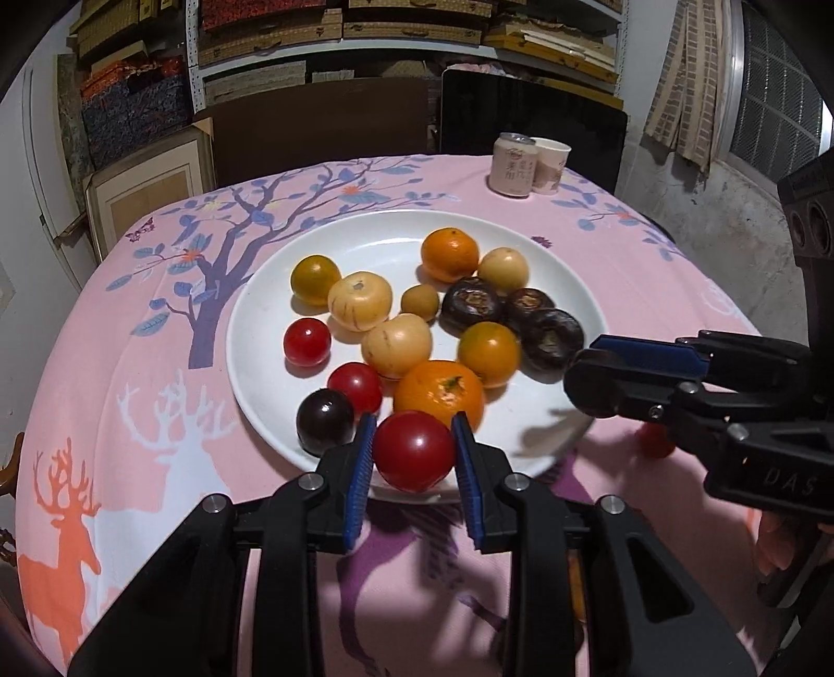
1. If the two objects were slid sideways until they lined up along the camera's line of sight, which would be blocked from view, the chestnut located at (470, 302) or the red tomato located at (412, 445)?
The chestnut.
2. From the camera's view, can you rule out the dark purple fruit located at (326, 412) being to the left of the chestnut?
No.
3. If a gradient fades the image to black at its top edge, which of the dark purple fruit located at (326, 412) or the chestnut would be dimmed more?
The chestnut.
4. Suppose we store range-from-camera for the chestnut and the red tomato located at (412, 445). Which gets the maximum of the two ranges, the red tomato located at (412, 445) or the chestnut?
The chestnut.
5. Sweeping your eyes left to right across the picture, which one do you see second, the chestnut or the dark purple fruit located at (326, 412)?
The chestnut.
